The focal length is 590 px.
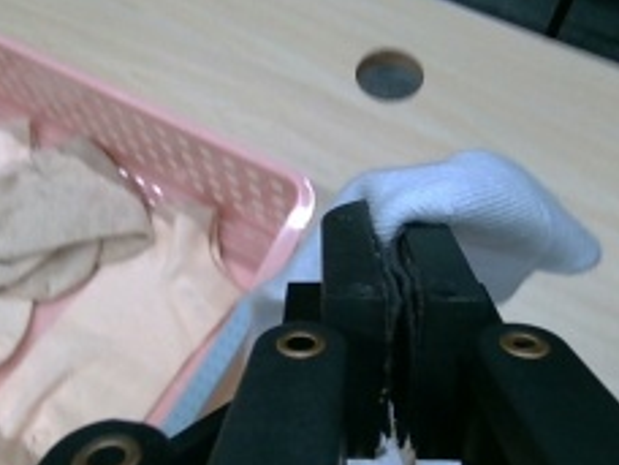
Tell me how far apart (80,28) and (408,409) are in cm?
46.1

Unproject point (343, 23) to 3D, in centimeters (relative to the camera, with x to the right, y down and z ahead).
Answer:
(2.6, -16.1, 44.8)

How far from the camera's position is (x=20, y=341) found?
0.345 metres

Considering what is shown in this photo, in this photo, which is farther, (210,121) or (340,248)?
(210,121)

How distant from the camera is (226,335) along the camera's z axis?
0.263 metres

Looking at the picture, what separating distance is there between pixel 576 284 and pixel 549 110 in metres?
0.129

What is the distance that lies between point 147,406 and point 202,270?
8.1 centimetres

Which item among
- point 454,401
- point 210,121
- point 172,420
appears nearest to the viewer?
point 454,401

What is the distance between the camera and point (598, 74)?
1.366 ft

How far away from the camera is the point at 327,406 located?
6.1 centimetres

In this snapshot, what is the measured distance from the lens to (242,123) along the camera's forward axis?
1.353 ft

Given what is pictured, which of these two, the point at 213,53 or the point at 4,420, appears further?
the point at 213,53

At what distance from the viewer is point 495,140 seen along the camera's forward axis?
396mm

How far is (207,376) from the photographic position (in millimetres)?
255

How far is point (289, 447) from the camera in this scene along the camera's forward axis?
0.183 feet

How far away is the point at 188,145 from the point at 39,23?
23.2cm

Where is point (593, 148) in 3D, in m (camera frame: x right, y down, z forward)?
(0.192, -0.057, 0.390)

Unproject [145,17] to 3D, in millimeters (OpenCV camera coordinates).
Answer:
(-128, -168, 459)

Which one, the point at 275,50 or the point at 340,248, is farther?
the point at 275,50

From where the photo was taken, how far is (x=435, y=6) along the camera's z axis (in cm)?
45.1

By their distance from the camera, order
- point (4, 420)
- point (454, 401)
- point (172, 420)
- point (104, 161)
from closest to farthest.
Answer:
point (454, 401) < point (172, 420) < point (4, 420) < point (104, 161)

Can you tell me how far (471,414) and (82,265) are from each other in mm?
321

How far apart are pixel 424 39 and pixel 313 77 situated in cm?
9.1
